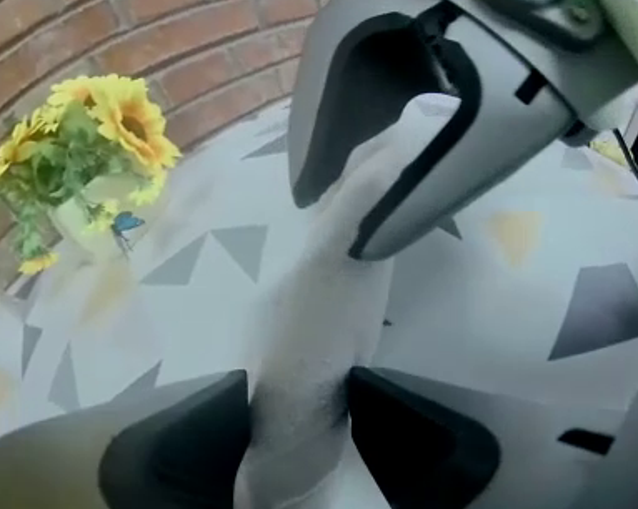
> Give an estimate of the distance between the white towel at [309, 321] and point [435, 233]. Give it in cm.
12.7 cm
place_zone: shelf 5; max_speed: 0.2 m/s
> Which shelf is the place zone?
The place zone is shelf 5.
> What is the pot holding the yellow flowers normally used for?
It is normally used for holding flowers or plants.
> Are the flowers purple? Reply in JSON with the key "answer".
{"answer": "no"}
> Seen from the camera, which is farther off, the white towel at [309, 321] or point [435, 233]?
Point [435, 233]
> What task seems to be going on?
Two robot grippers seem to be handling a white cloth, perhaps to twist or fold it.
